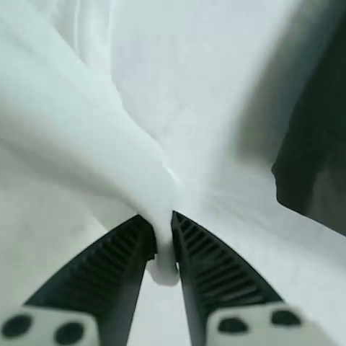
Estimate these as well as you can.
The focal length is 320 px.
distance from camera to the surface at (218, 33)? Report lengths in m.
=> 0.18
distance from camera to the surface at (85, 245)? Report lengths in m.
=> 0.18
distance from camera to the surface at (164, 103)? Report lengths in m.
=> 0.18
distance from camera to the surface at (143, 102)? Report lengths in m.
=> 0.18
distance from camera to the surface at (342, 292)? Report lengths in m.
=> 0.21
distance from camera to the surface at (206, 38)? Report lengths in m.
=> 0.18
